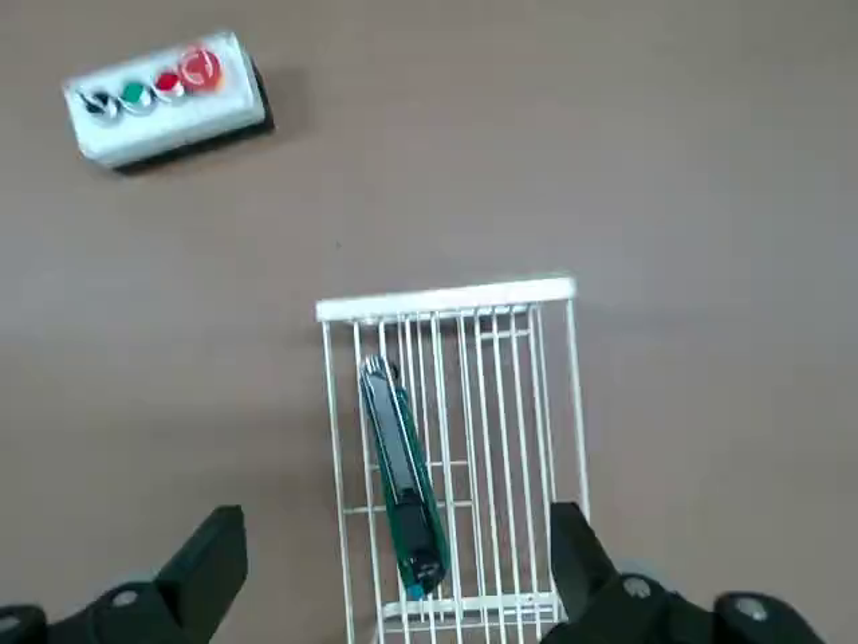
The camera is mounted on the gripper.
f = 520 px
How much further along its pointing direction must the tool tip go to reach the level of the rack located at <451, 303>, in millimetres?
I'd say 199 millimetres.

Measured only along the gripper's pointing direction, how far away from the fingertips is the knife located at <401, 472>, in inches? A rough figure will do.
10 inches in the pointing direction.

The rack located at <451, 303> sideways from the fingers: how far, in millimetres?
I'd say 21 millimetres right.

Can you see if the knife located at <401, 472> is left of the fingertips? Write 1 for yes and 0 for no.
1

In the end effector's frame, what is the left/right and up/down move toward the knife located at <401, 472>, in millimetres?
Move 16 millimetres left and 97 millimetres down.

